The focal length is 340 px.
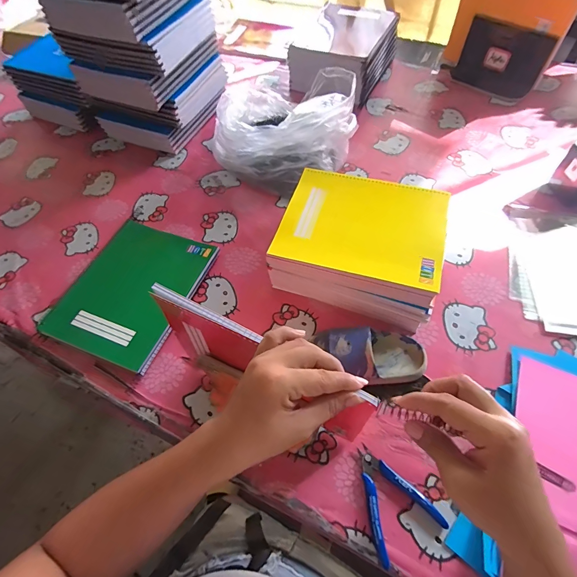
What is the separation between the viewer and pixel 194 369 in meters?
0.520

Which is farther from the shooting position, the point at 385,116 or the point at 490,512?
the point at 385,116

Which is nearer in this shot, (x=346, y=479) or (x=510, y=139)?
(x=346, y=479)

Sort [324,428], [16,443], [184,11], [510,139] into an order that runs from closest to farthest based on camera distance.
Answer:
1. [324,428]
2. [184,11]
3. [510,139]
4. [16,443]

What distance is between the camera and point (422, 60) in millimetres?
976

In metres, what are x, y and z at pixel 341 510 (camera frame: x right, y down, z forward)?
(0.065, 0.272, 0.418)

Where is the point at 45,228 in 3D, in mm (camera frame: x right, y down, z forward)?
(-497, -123, 698)

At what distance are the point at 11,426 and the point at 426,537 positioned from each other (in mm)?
1640

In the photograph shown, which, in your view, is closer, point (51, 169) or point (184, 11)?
point (184, 11)

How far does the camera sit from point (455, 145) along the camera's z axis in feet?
2.521

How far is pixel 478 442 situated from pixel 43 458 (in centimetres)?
165.2

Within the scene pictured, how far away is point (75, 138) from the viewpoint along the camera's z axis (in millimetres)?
868

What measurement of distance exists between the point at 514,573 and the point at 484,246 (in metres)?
0.513

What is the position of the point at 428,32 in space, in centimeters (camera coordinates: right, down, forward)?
(61.1, -111.4, 148.6)

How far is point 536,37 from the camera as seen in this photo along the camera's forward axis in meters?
0.789

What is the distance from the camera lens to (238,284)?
60.3 cm

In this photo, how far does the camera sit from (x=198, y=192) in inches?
28.92

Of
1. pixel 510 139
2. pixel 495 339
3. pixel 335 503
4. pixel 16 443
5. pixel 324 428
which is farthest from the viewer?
pixel 16 443

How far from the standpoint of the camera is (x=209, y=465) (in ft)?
0.864

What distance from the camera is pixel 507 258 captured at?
1.971 feet

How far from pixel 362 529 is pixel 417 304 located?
11.63 inches

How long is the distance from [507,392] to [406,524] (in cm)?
22.4

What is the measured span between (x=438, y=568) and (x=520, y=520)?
0.241 meters
